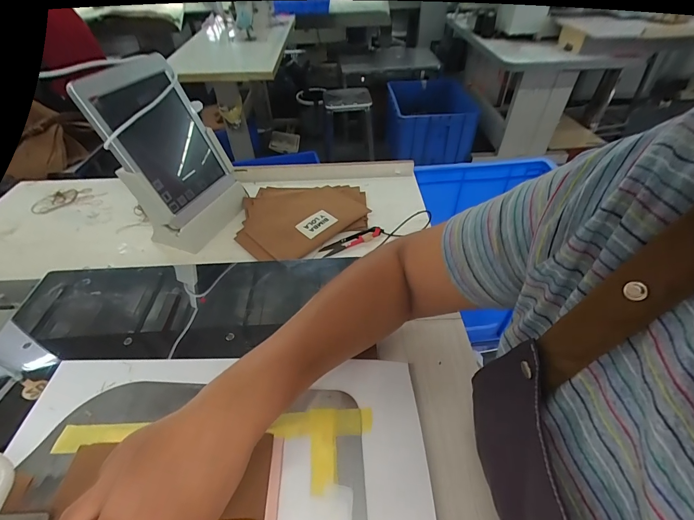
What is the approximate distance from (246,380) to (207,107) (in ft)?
7.991

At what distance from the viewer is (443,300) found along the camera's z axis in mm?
345

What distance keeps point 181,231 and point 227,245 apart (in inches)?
2.71

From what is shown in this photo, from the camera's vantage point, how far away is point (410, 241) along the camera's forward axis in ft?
1.171

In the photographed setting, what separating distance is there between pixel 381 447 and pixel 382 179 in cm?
48.2

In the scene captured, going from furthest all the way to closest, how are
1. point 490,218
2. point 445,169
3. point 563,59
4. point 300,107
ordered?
point 300,107, point 563,59, point 445,169, point 490,218

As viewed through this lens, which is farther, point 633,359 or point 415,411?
point 415,411

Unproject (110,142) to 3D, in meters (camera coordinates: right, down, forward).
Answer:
(-0.304, -0.151, 0.437)

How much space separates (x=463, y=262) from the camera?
0.962 feet

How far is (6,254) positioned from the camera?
0.549 metres

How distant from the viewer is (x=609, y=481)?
0.613ft

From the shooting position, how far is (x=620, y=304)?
194 mm

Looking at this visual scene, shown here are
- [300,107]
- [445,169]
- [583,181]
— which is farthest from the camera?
[300,107]

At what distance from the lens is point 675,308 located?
7.04 inches

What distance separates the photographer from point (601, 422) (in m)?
0.194

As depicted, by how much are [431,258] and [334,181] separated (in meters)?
0.369

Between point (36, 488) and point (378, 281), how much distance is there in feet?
1.142

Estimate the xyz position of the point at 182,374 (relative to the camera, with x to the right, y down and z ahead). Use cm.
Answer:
(-17.7, 12.3, 36.9)

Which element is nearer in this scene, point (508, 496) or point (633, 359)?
point (633, 359)

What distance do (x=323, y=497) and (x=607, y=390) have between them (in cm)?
23.0

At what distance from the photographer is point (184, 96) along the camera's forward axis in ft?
1.712

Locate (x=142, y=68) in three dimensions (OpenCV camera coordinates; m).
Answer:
(-0.295, -0.276, 0.491)

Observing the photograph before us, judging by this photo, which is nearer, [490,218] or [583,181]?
[583,181]
